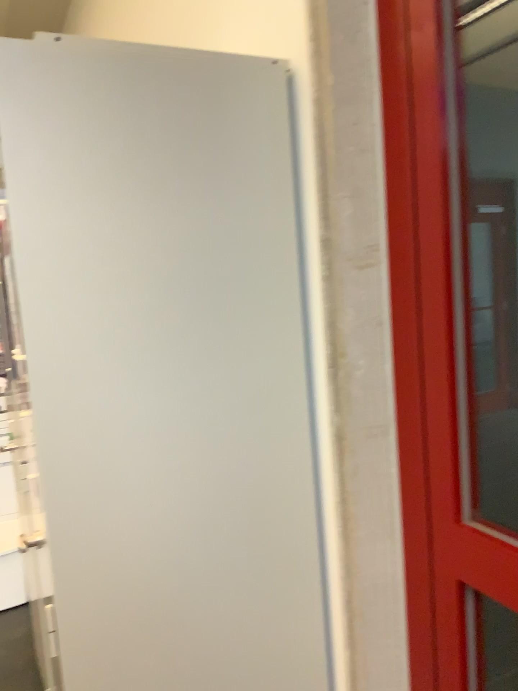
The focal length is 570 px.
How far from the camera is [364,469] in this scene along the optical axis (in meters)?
1.04

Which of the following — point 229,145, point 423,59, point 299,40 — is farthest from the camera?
point 299,40

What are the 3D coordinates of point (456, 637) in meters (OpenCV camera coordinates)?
(0.34, 0.51, 0.98)

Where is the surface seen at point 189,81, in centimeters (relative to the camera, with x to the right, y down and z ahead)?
(-12, -44, 98)

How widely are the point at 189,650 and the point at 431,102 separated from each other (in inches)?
40.0

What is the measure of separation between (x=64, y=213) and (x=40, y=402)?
0.31 meters

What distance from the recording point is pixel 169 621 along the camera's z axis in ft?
3.33

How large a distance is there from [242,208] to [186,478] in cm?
49

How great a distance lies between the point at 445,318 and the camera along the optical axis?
35.8 inches

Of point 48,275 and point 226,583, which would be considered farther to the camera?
point 226,583

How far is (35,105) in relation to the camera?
0.88 metres

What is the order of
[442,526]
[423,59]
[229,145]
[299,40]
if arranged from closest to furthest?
[423,59] < [442,526] < [229,145] < [299,40]

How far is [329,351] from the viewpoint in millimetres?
1055

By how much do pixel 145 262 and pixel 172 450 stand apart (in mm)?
330

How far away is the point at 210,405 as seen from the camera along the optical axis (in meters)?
1.02

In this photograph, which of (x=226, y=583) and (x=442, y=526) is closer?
(x=442, y=526)

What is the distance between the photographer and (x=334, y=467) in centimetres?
110

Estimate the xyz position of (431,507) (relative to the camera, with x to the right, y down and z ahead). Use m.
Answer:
(0.29, 0.29, 0.97)

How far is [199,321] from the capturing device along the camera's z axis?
1007mm

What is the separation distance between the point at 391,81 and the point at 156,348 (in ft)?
1.95

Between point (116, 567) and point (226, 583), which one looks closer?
point (116, 567)

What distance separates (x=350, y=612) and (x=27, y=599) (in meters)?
2.29

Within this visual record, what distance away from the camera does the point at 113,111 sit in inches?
36.5
